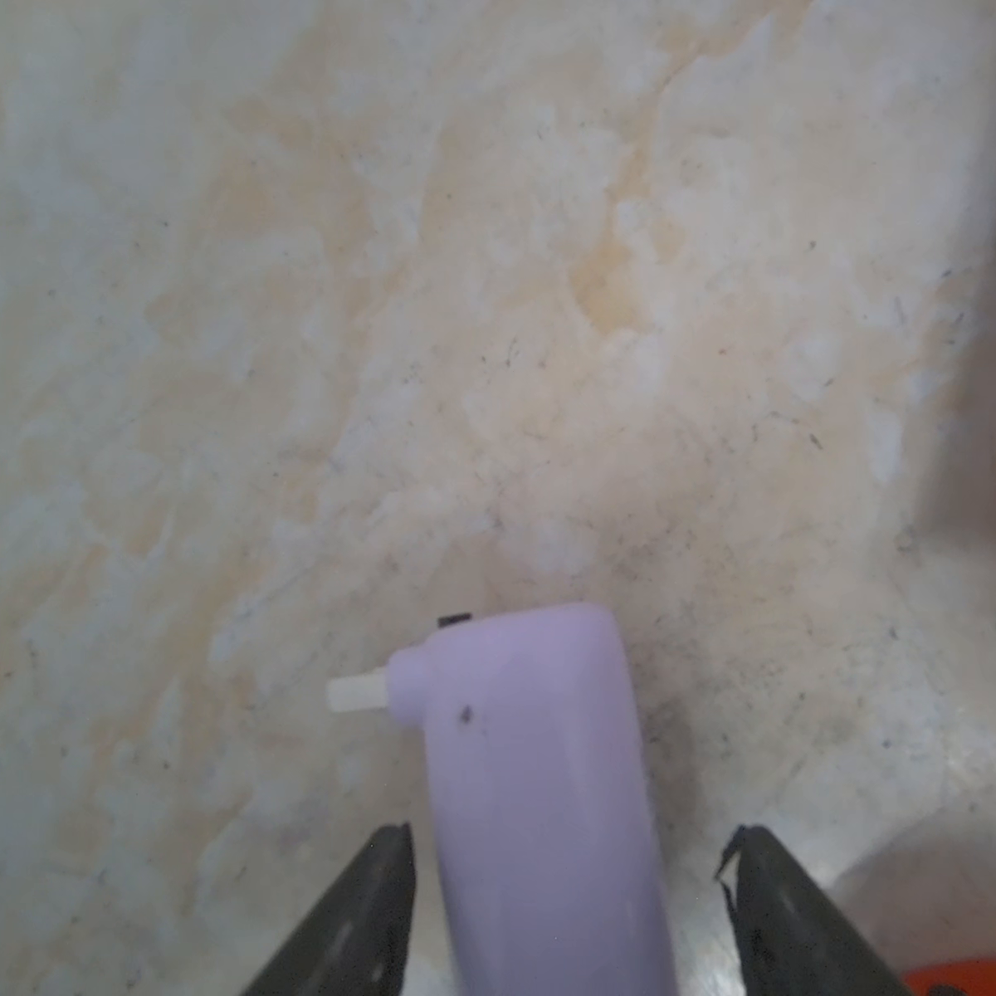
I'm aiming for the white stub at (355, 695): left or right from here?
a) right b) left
b)
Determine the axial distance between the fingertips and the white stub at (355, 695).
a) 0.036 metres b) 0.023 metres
b)
